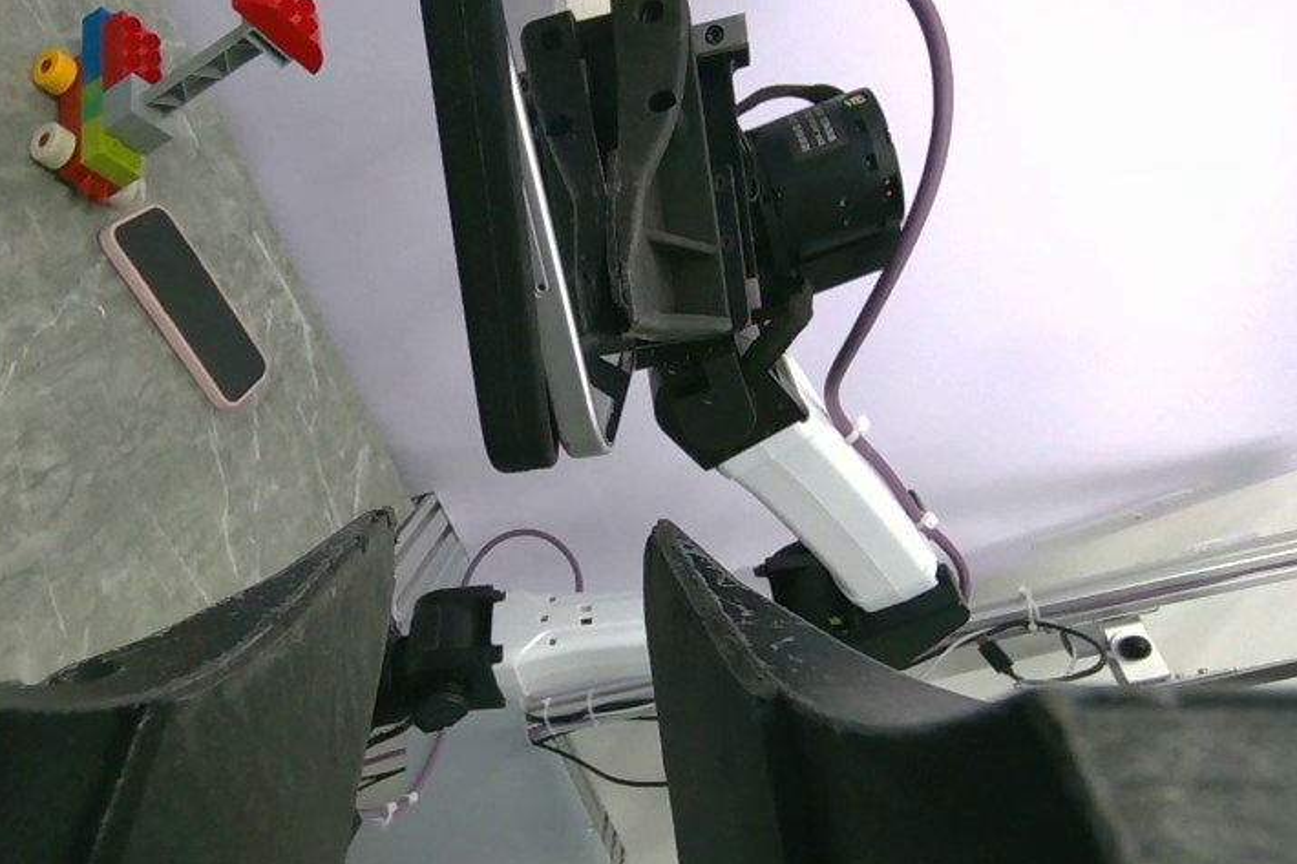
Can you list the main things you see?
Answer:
Toy bricks, phone, robot arm, cables, gripper jaws, grey table.
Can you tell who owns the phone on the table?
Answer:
No, I can't tell.
I need the length of the pink-cased phone seen at [185, 305]. Report lengths in inches. Leave out the unit.
Answer:
6.0
Tell which is farther away: the object seen at [495, 231] or the pink-cased phone seen at [185, 305].
Answer:
pink-cased phone
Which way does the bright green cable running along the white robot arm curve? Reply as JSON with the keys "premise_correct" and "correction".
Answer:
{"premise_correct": false, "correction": "The cable along the white arm is purple, not bright green."}
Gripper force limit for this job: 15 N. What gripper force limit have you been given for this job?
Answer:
My gripper force limit for this job is 15 N.
